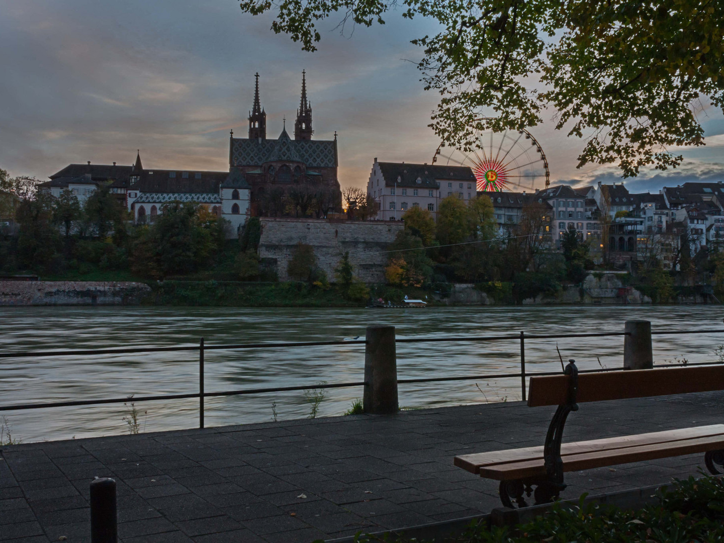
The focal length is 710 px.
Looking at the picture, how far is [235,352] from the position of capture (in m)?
27.7

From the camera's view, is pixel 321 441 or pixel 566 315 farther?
pixel 566 315

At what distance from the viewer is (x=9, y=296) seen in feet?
217

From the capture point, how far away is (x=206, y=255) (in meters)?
73.1

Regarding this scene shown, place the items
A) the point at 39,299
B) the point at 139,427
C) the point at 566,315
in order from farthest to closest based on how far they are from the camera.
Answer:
the point at 39,299, the point at 566,315, the point at 139,427

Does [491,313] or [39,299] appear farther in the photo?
[39,299]

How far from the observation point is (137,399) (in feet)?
22.1

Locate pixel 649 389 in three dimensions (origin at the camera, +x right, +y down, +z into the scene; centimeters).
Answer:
(168, 69, 415)

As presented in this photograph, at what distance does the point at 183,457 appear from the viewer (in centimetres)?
530

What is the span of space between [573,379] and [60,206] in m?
81.6

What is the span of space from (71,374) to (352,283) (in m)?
49.3

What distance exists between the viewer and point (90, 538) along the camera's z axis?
3.49 m

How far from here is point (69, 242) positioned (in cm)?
7655

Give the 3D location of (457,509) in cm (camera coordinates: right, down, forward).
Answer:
(54, 135, 402)

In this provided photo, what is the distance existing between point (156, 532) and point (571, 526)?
6.74 ft

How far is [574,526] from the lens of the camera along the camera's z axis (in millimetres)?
3111

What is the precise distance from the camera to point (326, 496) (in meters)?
4.29

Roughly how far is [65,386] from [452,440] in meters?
14.2

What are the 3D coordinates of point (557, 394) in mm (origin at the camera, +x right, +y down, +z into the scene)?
(1032, 650, 3755)

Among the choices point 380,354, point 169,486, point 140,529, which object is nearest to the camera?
point 140,529

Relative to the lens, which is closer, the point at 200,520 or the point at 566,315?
the point at 200,520

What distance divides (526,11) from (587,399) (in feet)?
29.5

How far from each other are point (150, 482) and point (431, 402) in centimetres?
965
